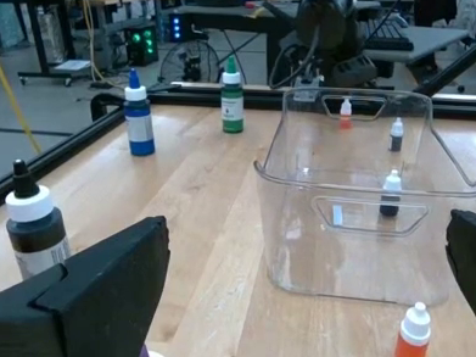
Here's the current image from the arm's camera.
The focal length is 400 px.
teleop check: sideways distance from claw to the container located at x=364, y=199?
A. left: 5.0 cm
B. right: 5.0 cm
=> B.
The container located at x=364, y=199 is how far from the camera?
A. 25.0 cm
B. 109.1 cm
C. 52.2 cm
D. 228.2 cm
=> A.
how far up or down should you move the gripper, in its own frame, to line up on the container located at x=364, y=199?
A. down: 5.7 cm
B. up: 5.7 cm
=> A.
